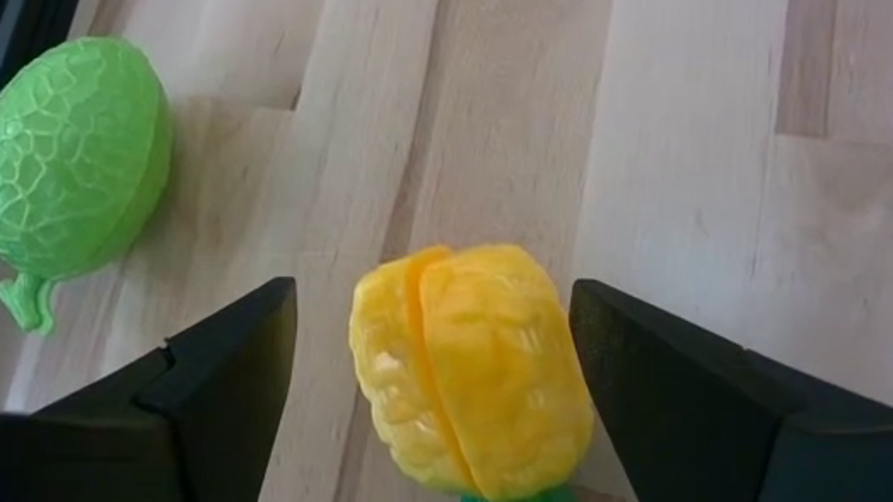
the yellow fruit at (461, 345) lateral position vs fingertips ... Right by 5 mm.
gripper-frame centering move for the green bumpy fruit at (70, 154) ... Left by 89 mm, up by 20 mm.
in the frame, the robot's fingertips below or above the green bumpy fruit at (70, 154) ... Below.
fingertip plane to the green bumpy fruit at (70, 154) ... 37 mm.
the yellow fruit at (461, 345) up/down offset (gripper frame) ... Down by 8 mm.
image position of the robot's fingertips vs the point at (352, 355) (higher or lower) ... Higher.
